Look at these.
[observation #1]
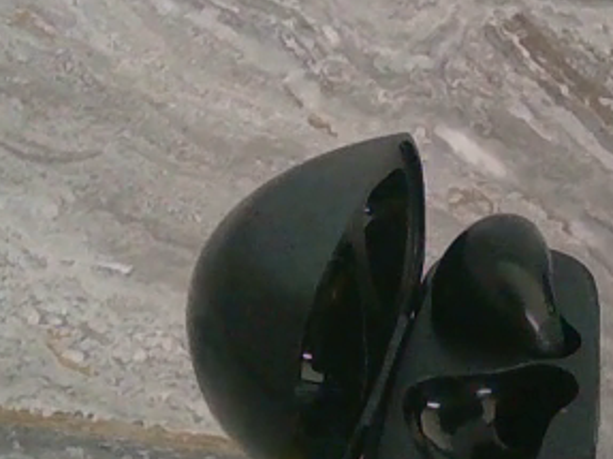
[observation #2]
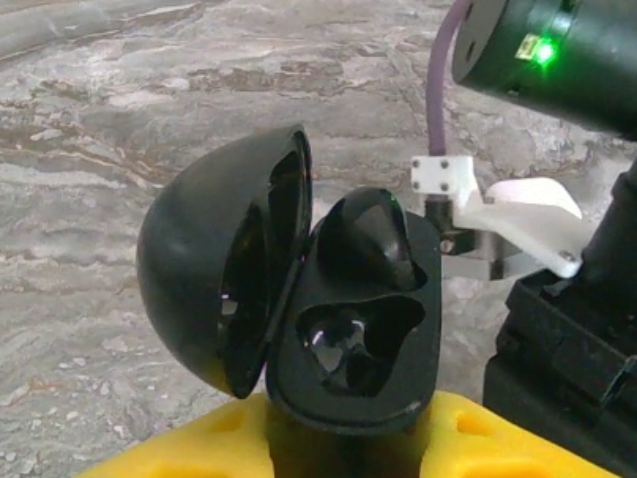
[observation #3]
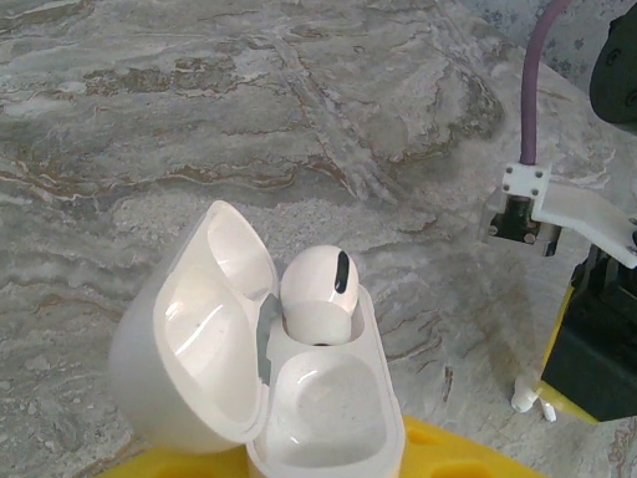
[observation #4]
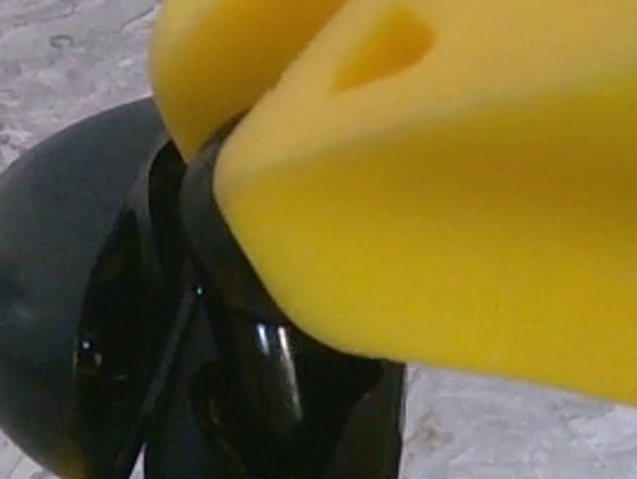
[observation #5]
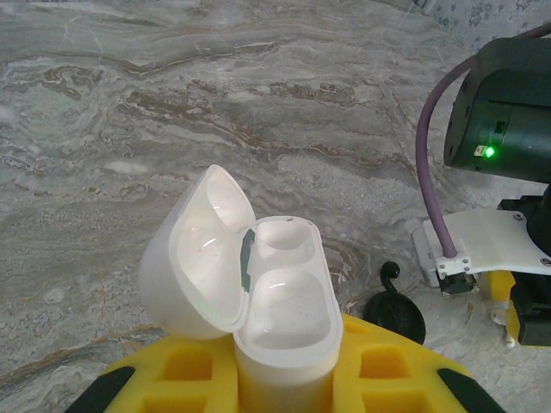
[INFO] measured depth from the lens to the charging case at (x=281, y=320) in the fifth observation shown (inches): 2.7
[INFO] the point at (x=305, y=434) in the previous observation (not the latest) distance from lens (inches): 2.7
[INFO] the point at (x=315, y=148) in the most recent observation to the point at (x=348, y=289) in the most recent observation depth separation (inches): 3.3
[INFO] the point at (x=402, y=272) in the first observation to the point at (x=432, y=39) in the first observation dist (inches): 11.2
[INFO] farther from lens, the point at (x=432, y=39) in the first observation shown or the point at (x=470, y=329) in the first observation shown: point at (x=432, y=39) in the first observation shown
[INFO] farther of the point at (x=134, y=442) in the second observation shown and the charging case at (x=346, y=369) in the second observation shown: point at (x=134, y=442) in the second observation shown
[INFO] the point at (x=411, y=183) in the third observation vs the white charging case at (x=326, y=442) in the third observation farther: point at (x=411, y=183) in the third observation
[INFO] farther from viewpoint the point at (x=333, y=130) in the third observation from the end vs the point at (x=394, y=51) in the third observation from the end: point at (x=394, y=51) in the third observation from the end
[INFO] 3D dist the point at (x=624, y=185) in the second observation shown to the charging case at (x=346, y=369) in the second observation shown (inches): 5.9
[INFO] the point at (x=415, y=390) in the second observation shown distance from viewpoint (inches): 2.6
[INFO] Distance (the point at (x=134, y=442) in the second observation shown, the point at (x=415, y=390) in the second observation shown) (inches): 8.1
